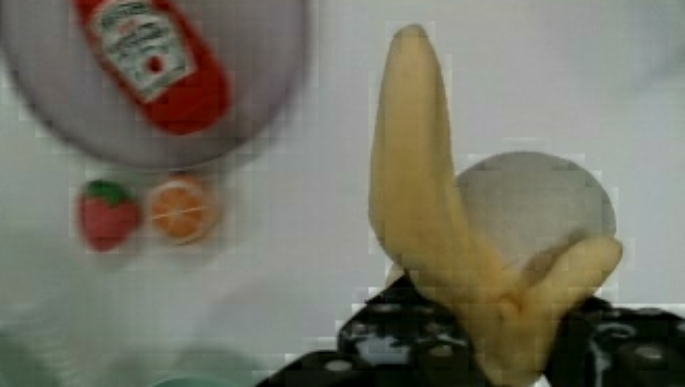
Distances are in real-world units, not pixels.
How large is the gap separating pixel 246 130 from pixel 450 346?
1.326ft

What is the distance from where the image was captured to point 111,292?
512 mm

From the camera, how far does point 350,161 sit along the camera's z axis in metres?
0.508

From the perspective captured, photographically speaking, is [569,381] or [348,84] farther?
[348,84]

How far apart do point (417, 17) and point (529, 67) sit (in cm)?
9.7

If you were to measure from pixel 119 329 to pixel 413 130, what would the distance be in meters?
0.421

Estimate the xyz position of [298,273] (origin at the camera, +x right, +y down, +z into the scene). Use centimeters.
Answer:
(-3.5, 6.4, 51.4)

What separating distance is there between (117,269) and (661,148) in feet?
1.450

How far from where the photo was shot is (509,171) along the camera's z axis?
0.576ft

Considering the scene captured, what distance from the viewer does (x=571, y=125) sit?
509 mm

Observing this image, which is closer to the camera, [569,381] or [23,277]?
[569,381]

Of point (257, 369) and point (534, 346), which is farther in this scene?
point (257, 369)

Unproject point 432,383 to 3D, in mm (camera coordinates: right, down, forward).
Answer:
(14, 29, 99)

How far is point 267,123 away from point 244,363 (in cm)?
19.2

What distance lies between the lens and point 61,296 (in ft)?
1.679

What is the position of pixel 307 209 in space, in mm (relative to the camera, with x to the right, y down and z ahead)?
(-28, 12, 510)

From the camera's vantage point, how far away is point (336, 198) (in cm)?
51.0

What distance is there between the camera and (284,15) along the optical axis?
0.496 metres

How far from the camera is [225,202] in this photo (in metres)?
0.509

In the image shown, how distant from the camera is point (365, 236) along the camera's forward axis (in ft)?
1.682

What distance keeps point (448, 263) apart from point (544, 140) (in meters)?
0.383
